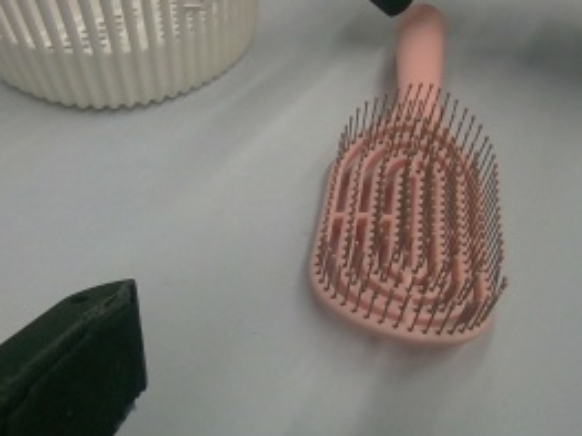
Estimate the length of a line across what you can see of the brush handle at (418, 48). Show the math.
True span ≈ 2.4 cm
Opposite edges: (397, 48), (441, 48)
Apparent span = 441 − 397 = 44 px
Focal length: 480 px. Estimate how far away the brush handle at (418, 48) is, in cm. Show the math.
Distance = focal length × true span ÷ apparent span = 480 × 2.4 ÷ 44 = 26.2 cm
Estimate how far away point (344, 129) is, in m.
0.251
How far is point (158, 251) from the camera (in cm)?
18.9
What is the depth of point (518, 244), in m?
0.217
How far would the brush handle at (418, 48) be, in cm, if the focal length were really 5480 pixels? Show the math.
Distance = focal length × true span ÷ apparent span = 5480 × 2.4 ÷ 44 = 298.9 cm
